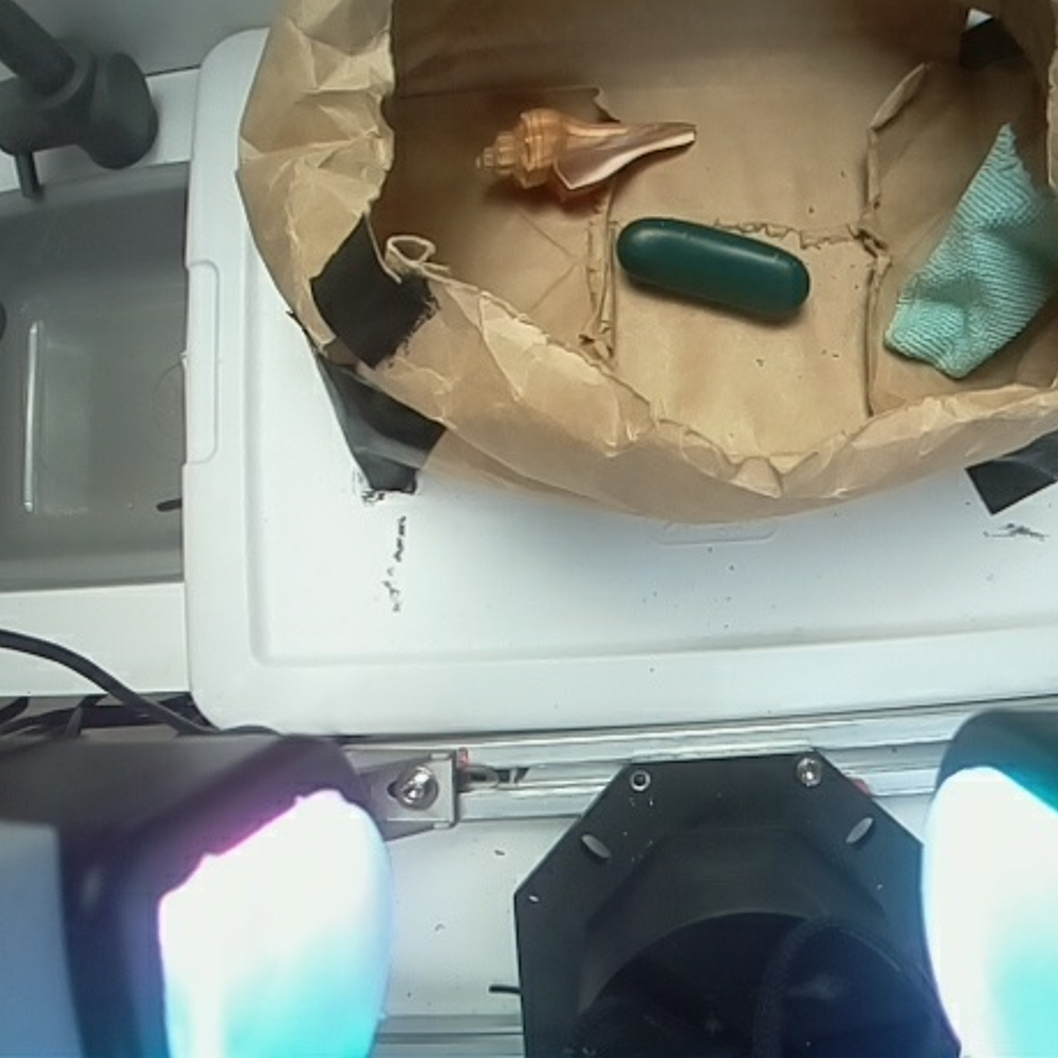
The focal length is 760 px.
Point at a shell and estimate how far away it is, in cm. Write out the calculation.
Position in the image: (579, 155)
Edges: (581, 191), (589, 122)
Apparent size = √((589 − 581)² + (191 − 122)²) = 69 px
Physical size ≈ 2.7 cm
Depth = focal length × physical size / apparent size = 760 × 2.7 / 69 = 29.7 cm
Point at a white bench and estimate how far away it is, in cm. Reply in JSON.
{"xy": [734, 595], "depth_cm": 28.8}
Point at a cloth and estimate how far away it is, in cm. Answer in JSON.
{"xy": [983, 277], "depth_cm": 25.5}
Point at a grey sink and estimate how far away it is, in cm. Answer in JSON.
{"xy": [40, 413], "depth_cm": 35.6}
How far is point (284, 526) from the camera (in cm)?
29.6
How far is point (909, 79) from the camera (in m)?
0.28
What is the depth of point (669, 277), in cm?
28.5
